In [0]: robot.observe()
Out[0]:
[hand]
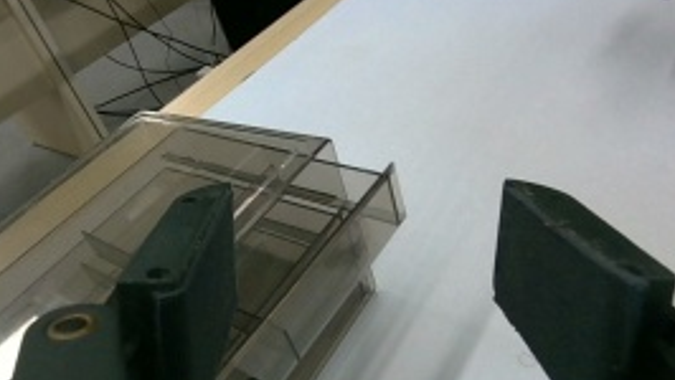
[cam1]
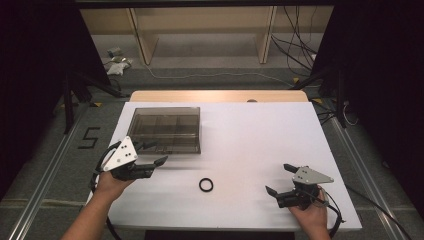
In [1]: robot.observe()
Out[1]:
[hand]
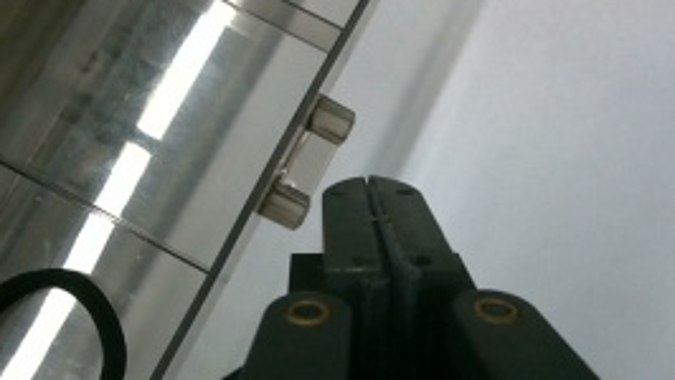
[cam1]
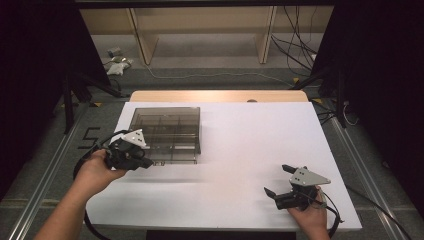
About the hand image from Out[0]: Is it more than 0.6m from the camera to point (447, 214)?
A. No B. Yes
A
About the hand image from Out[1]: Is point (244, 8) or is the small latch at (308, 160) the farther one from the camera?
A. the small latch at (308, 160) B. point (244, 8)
B
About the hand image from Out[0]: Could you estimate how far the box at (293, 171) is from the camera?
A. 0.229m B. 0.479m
A
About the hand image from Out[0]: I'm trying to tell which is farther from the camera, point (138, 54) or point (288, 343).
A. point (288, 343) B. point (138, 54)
B
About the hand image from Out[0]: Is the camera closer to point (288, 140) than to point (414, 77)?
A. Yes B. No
A
